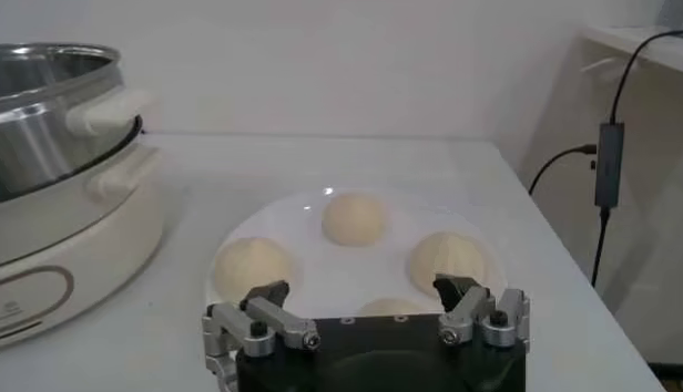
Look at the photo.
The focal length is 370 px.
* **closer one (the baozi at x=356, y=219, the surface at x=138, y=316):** surface at x=138, y=316
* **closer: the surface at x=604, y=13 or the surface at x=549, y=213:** surface at x=604, y=13
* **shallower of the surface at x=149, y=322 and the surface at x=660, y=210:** surface at x=149, y=322
